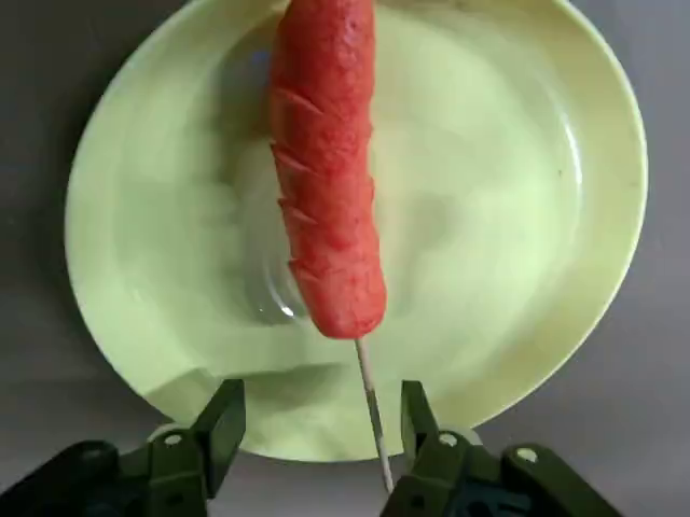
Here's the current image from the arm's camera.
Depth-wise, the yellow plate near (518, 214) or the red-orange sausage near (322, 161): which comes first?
the red-orange sausage
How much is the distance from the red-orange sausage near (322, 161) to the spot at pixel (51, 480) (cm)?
Looks like 9.4 centimetres.
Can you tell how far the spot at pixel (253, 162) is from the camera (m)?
Somewhere near 0.130 metres.
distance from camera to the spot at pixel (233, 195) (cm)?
13.4 centimetres from the camera.
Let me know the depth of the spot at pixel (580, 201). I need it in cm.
I'd say 15.1 centimetres.
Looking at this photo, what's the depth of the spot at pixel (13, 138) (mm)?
I'd say 117 millimetres.
